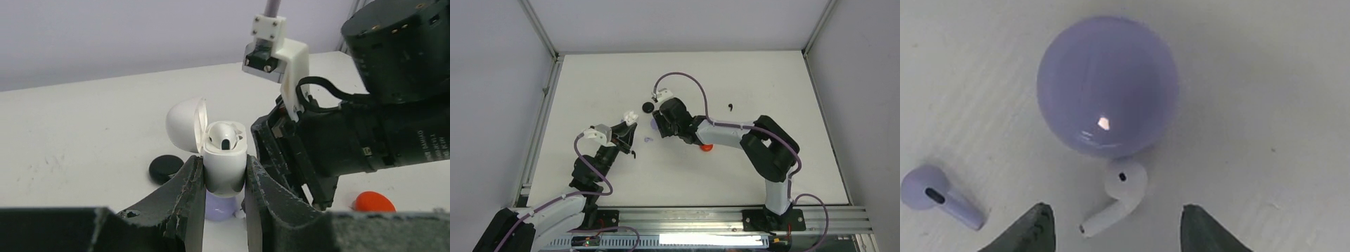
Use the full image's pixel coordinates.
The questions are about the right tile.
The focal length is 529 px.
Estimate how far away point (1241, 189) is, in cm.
19.2
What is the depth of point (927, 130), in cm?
20.1
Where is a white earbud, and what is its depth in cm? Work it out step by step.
Location: (1121, 199)
Edge pixels: (1102, 231), (1135, 161)
Span in the image = sqrt((1135 - 1102)**2 + (231 - 161)**2) = 77 px
True span ~ 2.8 cm
Distance from the camera = focal length * true span / span in the image = 529 * 2.8 / 77 = 19.2 cm
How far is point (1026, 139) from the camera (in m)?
0.198
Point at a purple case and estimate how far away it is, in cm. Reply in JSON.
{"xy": [1109, 87], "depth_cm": 17.7}
